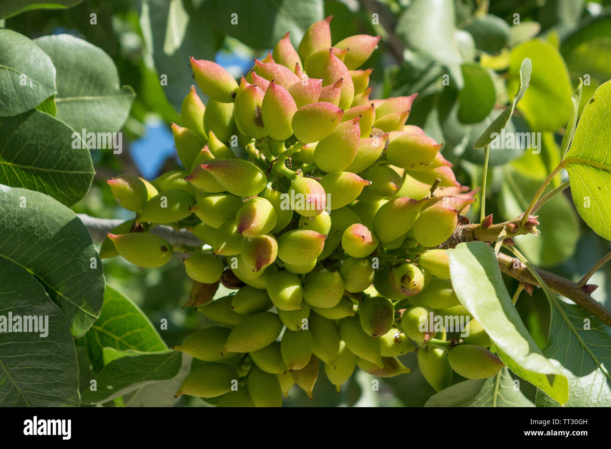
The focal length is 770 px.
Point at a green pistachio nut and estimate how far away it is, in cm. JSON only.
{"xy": [142, 249], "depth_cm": 26.3}
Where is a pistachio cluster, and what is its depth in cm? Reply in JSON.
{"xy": [305, 228], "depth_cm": 25.0}
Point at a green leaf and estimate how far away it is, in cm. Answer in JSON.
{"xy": [501, 316], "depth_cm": 23.4}
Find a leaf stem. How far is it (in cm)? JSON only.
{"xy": [484, 182], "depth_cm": 28.5}
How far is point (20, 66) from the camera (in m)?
0.283
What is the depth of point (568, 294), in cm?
27.8
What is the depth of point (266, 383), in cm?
26.8
